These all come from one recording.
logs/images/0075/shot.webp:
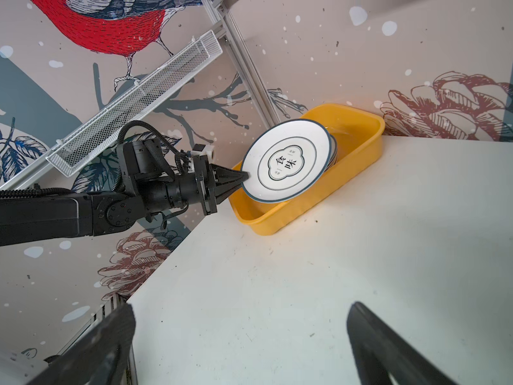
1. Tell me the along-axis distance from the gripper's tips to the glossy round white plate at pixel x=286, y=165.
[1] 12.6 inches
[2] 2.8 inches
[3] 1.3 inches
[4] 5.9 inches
[1]
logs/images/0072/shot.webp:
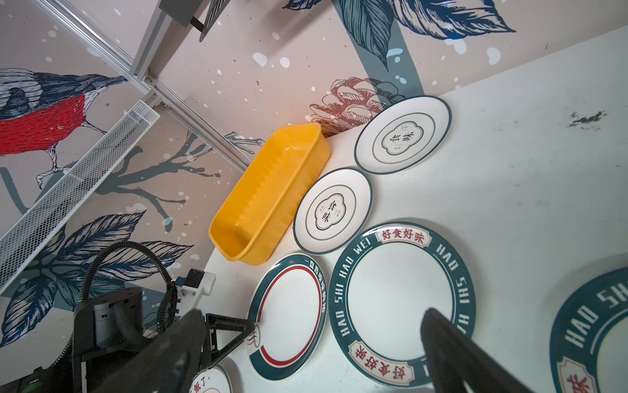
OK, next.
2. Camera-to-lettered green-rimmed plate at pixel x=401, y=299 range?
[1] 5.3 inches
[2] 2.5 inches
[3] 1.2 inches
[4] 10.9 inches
[4]
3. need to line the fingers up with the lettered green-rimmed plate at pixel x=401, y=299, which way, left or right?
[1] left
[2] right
[2]
